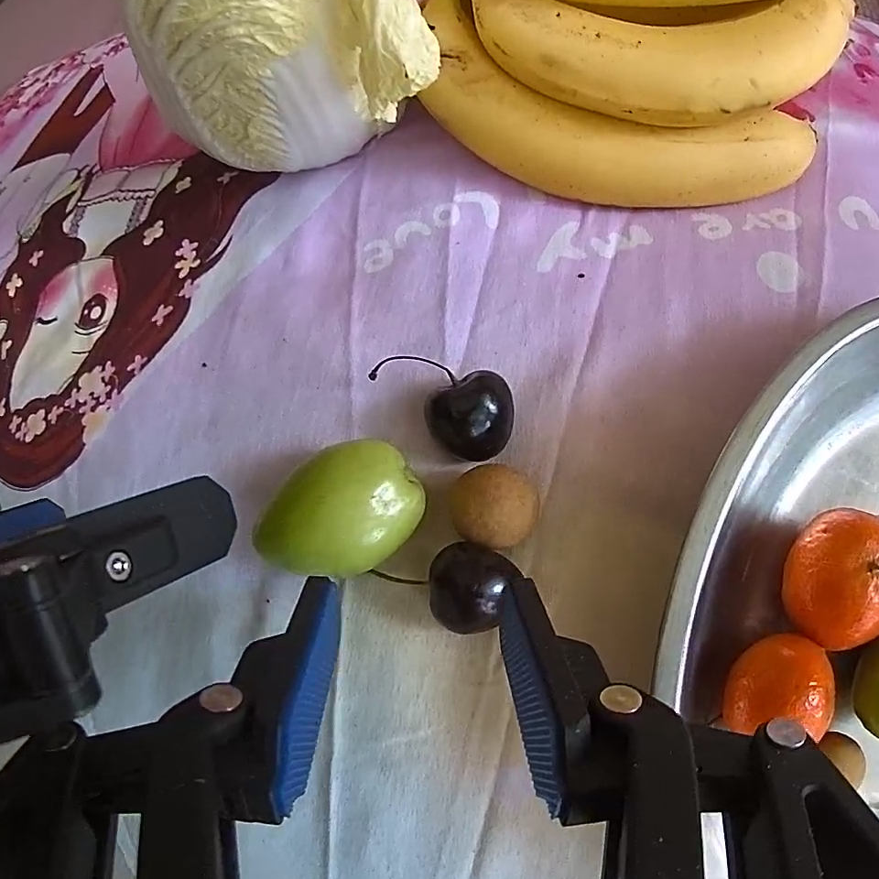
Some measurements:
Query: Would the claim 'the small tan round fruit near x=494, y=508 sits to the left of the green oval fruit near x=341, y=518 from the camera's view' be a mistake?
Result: yes
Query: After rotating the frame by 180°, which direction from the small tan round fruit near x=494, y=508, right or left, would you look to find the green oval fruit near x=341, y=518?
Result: right
